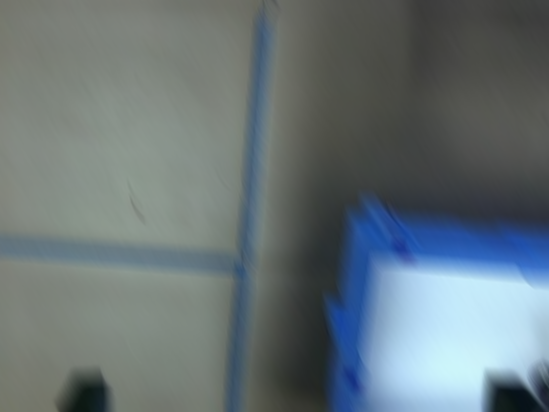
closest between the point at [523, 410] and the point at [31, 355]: the point at [523, 410]
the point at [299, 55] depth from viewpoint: 51.1 centimetres
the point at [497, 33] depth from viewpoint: 50.6 centimetres
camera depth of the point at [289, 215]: 54.4 centimetres
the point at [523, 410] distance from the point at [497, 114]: 43.3 centimetres
